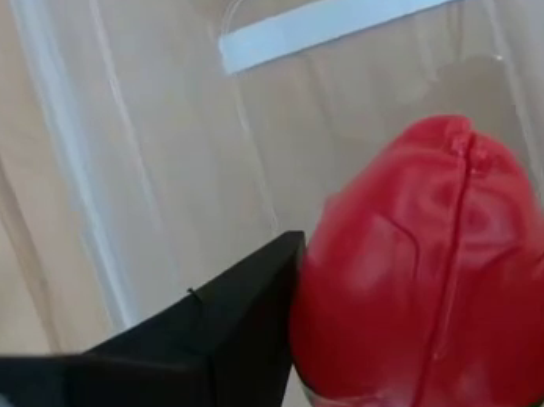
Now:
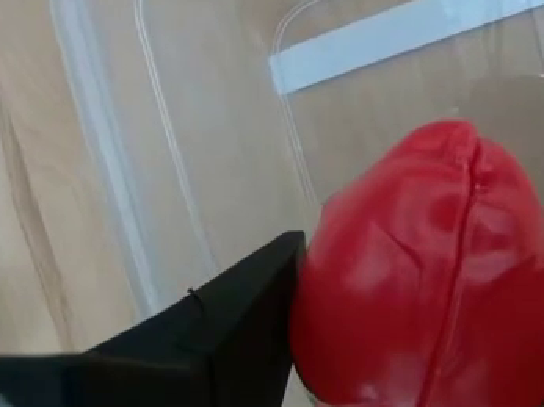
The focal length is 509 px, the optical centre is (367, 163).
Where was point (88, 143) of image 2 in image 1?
[57, 131]
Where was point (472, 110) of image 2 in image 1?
[406, 88]
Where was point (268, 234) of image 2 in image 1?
[228, 208]
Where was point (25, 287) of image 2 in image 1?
[4, 269]
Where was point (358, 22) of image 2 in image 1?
[300, 10]
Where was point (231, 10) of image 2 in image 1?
[184, 2]
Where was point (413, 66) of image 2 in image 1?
[351, 49]
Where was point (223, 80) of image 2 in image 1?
[180, 68]
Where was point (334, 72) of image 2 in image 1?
[281, 57]
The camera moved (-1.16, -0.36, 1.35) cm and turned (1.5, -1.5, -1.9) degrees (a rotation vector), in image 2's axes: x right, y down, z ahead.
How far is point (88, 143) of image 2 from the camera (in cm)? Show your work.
In image 1: (57, 131)
Lens distortion: small
With the camera's turn undone = (57, 131) rotated by (-1.5, 1.5, 1.9) degrees = (76, 135)
Parallax in x = 76 - 88 = -12 px
Pixels from centre = 76 - 367 = -291 px
Depth = (focal length · move right - pixels from centre · move ahead) / parallax = (509 · (-1.16) - (-291) · 1.35) / (-12) = (-590.44 - (-392.85)) / (-12) = -197.59 / (-12) = 16.5 cm
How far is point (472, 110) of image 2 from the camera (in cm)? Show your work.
In image 1: (406, 88)
Lens distortion: small
With the camera's turn undone = (406, 88) rotated by (-1.5, 1.5, 1.9) degrees = (422, 103)
Parallax in x = 422 - 472 = -50 px
Pixels from centre = 422 - 367 = 55 px
Depth = (focal length · move right - pixels from centre · move ahead) / parallax = (509 · (-1.16) - 55 · 1.35) / (-50) = (-590.44 - 74.25) / (-50) = -664.69 / (-50) = 13.3 cm
